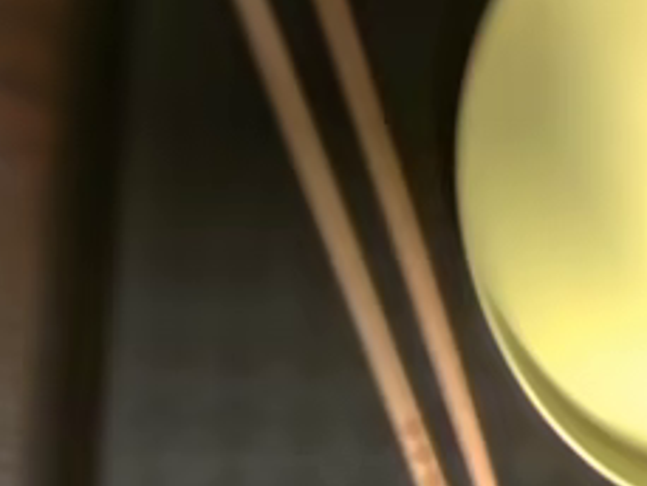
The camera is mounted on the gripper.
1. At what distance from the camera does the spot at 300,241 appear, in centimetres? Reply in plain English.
From the lens, the spot at 300,241 is about 23.0 centimetres away.
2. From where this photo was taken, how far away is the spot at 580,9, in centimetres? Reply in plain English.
The distance from the camera to the spot at 580,9 is 24.5 centimetres.
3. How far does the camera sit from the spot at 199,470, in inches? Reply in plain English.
Along the camera's viewing axis, the spot at 199,470 is 8.7 inches out.
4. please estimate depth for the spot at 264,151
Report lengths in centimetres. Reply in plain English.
Looking through the camera, the spot at 264,151 is about 23.1 centimetres away.
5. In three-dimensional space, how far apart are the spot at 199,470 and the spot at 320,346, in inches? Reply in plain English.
The real-world distance between the spot at 199,470 and the spot at 320,346 is approximately 1.6 inches.
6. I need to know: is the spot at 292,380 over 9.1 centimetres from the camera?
Yes.
